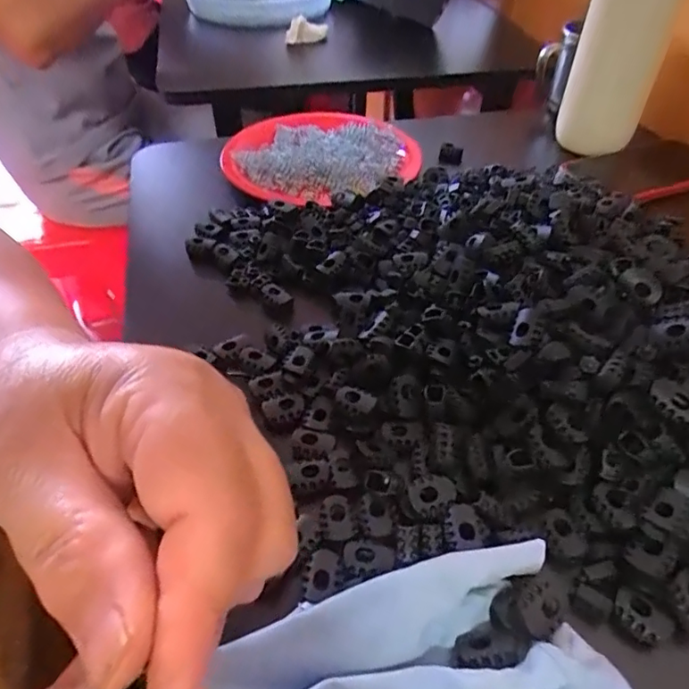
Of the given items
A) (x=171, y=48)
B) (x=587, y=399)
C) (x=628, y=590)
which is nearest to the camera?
(x=628, y=590)

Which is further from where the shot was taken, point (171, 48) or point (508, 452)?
point (171, 48)

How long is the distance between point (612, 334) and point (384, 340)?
0.11 metres

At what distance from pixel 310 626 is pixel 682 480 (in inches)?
6.47

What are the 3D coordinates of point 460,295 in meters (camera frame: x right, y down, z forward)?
(0.064, -0.027, 0.306)

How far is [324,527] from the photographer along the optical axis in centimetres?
23.9

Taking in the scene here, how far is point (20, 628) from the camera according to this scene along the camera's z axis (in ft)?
0.76

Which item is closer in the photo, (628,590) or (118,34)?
(628,590)

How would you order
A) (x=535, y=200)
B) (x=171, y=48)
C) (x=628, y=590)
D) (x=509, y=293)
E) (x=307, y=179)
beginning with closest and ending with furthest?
(x=628, y=590) < (x=509, y=293) < (x=535, y=200) < (x=307, y=179) < (x=171, y=48)

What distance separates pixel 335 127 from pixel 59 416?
43.1cm

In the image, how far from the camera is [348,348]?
0.972ft

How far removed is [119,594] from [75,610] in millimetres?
12

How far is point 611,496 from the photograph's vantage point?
0.24m

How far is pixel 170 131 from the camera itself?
0.90 m

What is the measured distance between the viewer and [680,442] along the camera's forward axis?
239 mm

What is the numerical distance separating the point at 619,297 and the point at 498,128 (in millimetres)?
348

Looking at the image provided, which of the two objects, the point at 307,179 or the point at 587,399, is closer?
the point at 587,399

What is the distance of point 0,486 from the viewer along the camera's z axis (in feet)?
0.44

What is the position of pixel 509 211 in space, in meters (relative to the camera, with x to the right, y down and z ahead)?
(0.098, -0.079, 0.330)

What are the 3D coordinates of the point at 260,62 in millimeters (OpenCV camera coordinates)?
(-115, -384, 757)

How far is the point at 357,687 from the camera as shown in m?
0.19

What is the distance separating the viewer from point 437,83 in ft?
2.23

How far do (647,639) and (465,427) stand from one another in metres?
0.11
